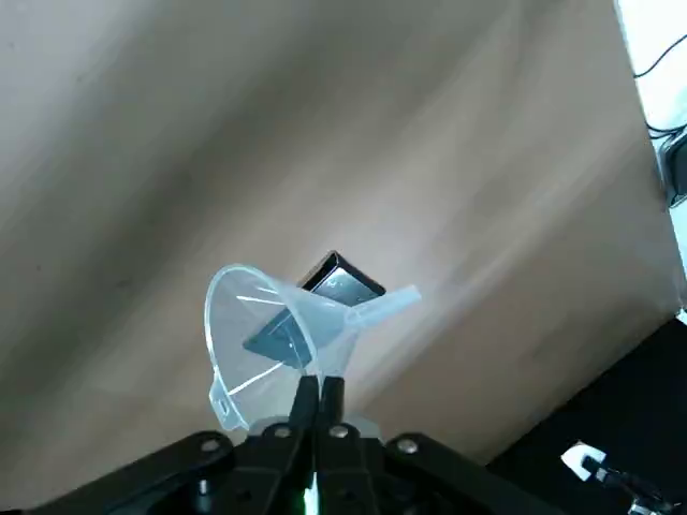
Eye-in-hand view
[INFO] point (434, 421)/point (544, 85) closer to camera: point (544, 85)
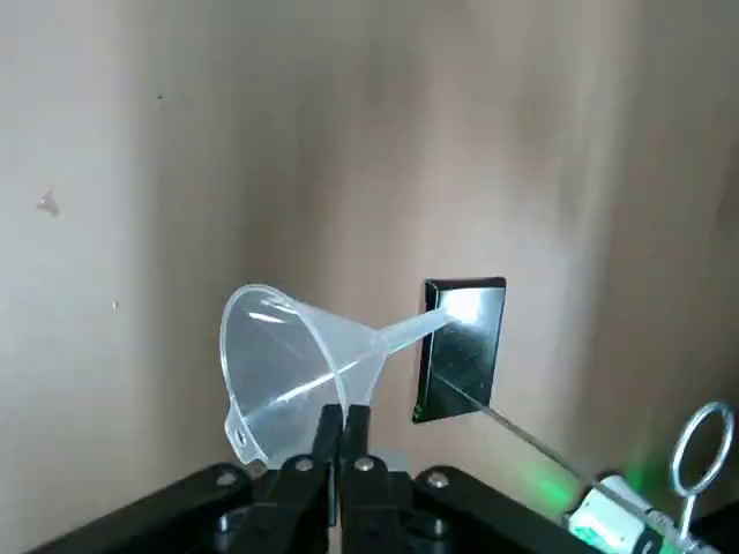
[INFO] point (385, 376)/point (46, 110) closer to camera: point (46, 110)
